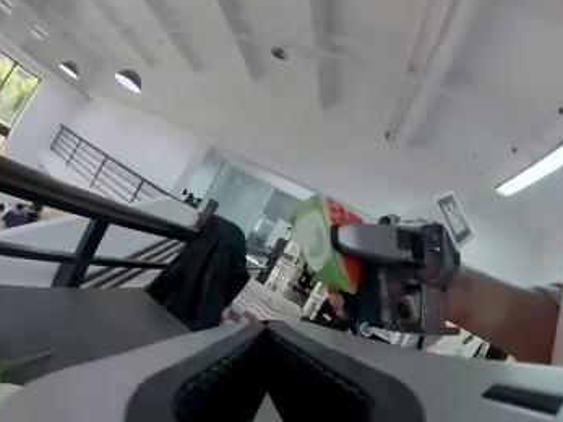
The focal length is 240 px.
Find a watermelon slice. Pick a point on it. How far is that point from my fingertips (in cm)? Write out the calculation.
Where the fingertips would meet: pixel (283, 313), depth ≈ 11.0 cm
Watermelon slice: pixel (315, 216), depth ≈ 20.4 cm
Ahead = object depth − fingertip depth = 20.4 − 11.0 = 9.4 cm
Right of the fingertips ≈ 3.3 cm
Down from the fingertips ≈ -4.0 cm
Straight-line distance = √(ahead² + right² + down²) = √(9.4² + 3.3² + (-4.0)²) = 10.7 cm
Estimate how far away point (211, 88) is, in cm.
452.8
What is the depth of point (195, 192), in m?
5.153
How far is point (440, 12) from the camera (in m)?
1.396
